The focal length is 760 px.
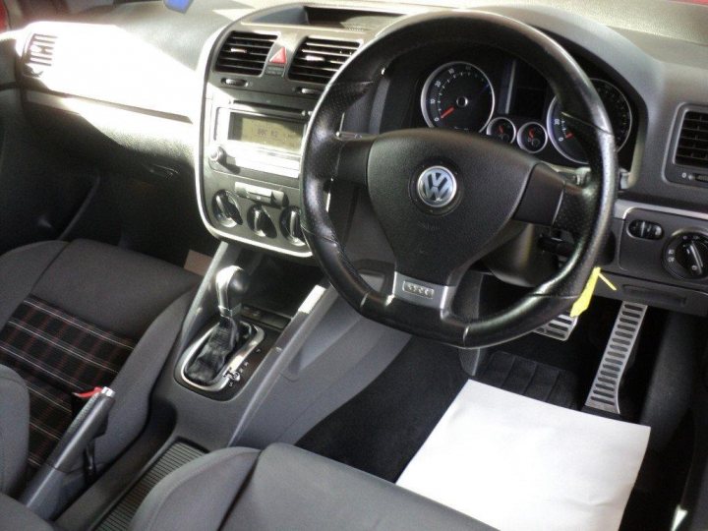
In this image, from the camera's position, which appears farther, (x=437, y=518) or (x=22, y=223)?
(x=22, y=223)

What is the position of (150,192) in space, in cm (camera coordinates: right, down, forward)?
(-61, -22, 228)

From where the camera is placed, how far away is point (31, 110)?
77.6 inches

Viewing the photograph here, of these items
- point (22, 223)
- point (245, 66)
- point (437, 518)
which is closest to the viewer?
point (437, 518)

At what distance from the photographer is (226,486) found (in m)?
1.06

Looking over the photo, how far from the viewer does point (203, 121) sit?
4.68 feet

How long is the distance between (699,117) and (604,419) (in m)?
0.70

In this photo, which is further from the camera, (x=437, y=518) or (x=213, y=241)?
(x=213, y=241)

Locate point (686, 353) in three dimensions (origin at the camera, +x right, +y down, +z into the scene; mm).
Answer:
(665, 176, 1525)

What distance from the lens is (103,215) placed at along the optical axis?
2.29 m

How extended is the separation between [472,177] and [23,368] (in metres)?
1.06

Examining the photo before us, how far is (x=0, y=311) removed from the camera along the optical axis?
1634 mm

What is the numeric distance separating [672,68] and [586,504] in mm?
757

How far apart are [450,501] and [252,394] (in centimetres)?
42

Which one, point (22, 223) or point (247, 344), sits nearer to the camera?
point (247, 344)

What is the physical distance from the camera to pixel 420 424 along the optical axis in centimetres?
164

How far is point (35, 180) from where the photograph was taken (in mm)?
2080

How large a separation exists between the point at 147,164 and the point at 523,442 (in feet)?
3.65

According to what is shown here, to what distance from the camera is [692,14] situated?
1.30 meters

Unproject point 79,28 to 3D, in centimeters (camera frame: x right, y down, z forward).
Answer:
(-66, -57, 183)

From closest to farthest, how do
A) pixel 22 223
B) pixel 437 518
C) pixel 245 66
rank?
pixel 437 518 < pixel 245 66 < pixel 22 223

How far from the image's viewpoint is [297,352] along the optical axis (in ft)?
4.62

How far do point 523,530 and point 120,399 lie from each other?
29.6 inches
